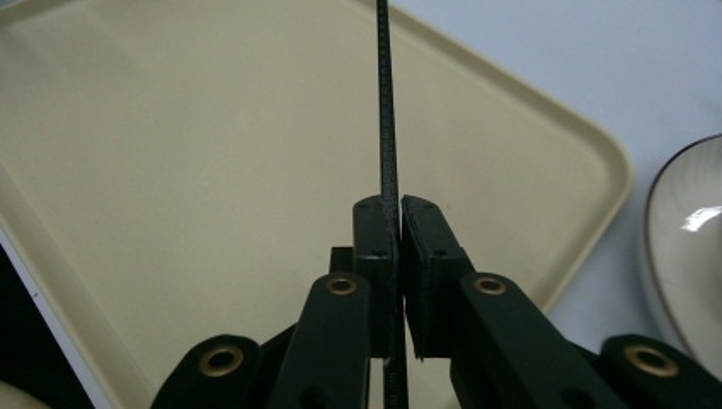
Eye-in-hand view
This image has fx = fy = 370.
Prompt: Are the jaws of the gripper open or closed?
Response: Closed or nearly closed

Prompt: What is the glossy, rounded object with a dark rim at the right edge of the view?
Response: It is a dish, such as a plate or bowl, that is only partly in view.

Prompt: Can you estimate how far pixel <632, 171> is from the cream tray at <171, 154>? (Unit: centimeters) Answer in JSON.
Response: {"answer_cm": 25.4}

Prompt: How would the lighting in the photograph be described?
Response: Rather dim

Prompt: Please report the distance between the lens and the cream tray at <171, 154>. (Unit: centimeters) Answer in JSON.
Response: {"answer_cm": 21.0}

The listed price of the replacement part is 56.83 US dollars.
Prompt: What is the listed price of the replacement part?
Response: 56.83 US dollars

